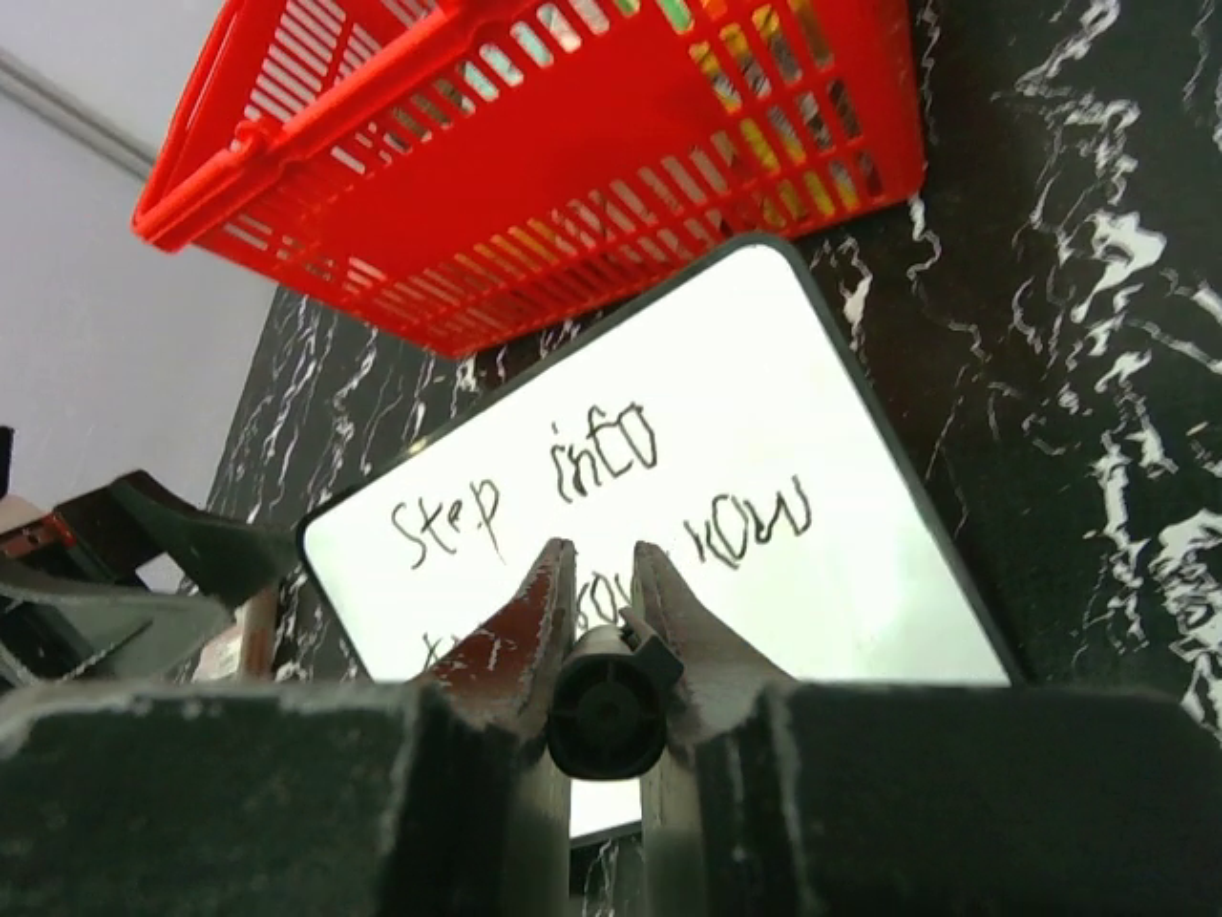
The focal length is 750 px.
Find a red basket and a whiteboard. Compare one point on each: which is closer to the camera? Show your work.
Red basket: pixel (468, 172), depth ≈ 39.5 cm
Whiteboard: pixel (701, 428), depth ≈ 29.7 cm
Comparison: 29.7 < 39.5
Answer: whiteboard
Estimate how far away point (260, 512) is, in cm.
72.9
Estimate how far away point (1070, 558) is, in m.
0.305
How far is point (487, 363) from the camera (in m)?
0.595
